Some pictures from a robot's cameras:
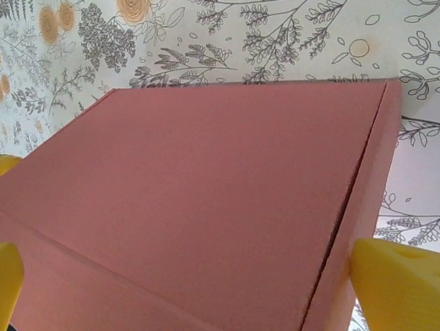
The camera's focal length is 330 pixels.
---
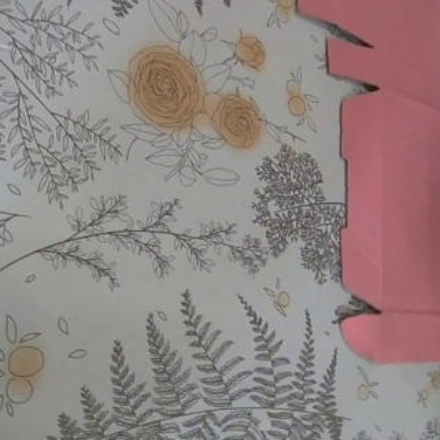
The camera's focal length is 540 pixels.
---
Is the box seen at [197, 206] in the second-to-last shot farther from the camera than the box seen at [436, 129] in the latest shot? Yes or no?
No
